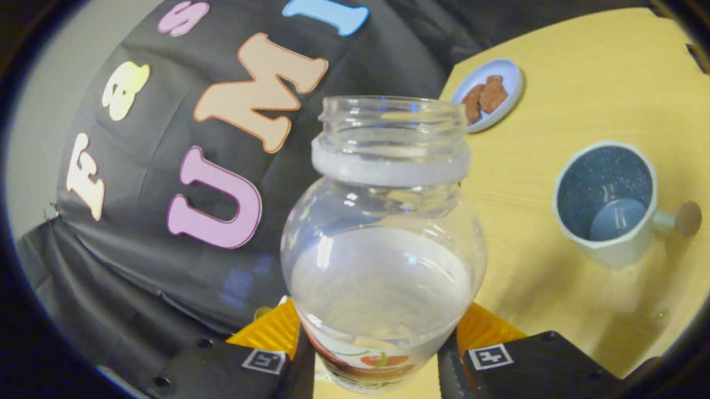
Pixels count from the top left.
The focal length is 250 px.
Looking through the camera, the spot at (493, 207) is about 321 millimeters away.
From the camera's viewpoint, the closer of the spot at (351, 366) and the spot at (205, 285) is the spot at (351, 366).
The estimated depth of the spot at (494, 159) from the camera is 364 millimeters.
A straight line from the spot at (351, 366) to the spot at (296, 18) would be 942 millimeters long.
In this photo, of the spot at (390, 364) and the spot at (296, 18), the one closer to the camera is the spot at (390, 364).
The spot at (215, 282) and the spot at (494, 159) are 847 millimeters apart.
